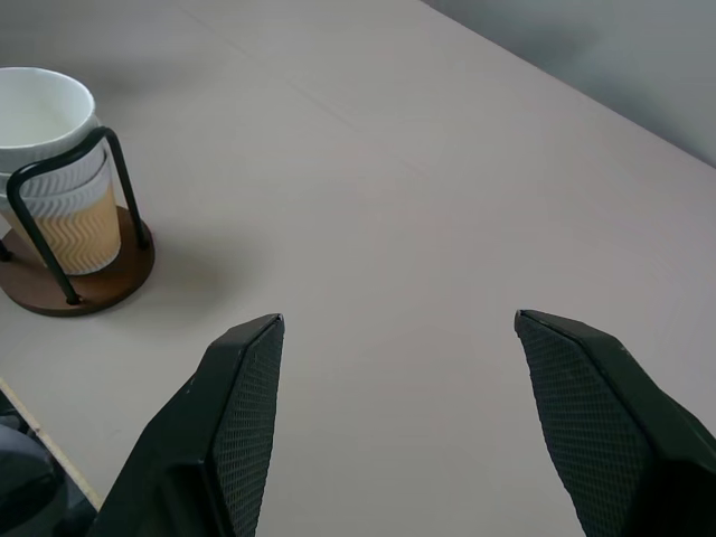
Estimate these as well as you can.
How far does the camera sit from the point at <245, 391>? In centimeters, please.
approx. 7.4 centimeters
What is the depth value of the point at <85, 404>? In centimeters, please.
approx. 27.1 centimeters
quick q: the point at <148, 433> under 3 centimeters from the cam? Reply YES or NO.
NO
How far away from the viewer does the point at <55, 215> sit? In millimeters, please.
approx. 254 millimeters
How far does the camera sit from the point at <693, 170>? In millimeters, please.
approx. 614 millimeters
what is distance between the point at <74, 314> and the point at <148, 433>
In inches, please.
approx. 11.2 inches
